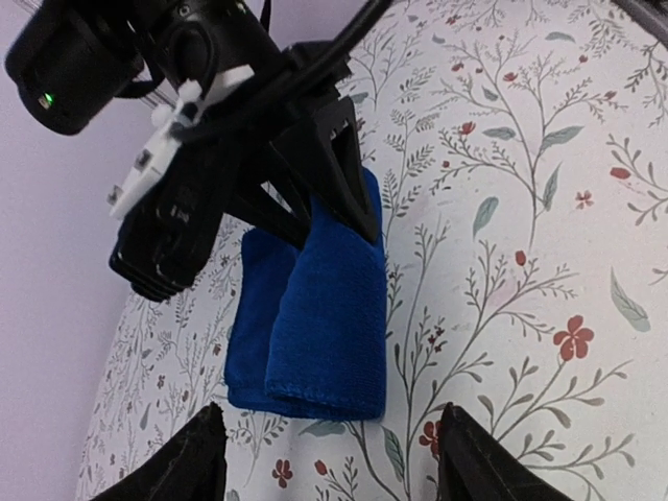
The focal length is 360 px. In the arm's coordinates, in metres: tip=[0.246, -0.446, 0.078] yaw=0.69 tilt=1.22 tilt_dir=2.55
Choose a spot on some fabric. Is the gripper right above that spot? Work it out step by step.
Fabric: pixel (453, 133)
Where the gripper would land: (432, 441)
Gap right in the image ≈ 0.052 m
Gap up in the image ≈ 0.182 m
Image right, in the arm's axes = (cos(yaw), sin(yaw)) = (cos(0.69), sin(0.69)) = (0.771, 0.637)
Image up, in the arm's axes = (-sin(yaw), cos(yaw)) = (-0.637, 0.771)
Move = gap right × image right + gap up × image up = 0.052 × (0.771, 0.637) + 0.182 × (-0.637, 0.771) = (-0.076, 0.173) m
Target = tip + move = (0.246, -0.446) + (-0.076, 0.173) = (0.170, -0.273) m
Length of the move = √((-0.076)² + 0.173²) = 0.189 m
Lined up (within 0.02 m)? 0.189 ≥ 0.02, so no
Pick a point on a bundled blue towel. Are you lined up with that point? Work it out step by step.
Bundled blue towel: pixel (307, 341)
Where the gripper would land: (432, 441)
Gap right in the image ≈ -0.029 m
Gap up in the image ≈ 0.041 m
Image right, in the arm's axes = (cos(yaw), sin(yaw)) = (cos(0.69), sin(0.69)) = (0.771, 0.637)
Image up, in the arm's axes = (-sin(yaw), cos(yaw)) = (-0.637, 0.771)
Move = gap right × image right + gap up × image up = -0.029 × (0.771, 0.637) + 0.041 × (-0.637, 0.771) = (-0.048, 0.013) m
Target = tip + move = (0.246, -0.446) + (-0.048, 0.013) = (0.198, -0.433) m
Length of the move = √((-0.048)² + 0.013²) = 0.050 m
Lined up (within 0.02 m)? 0.050 ≥ 0.02, so no
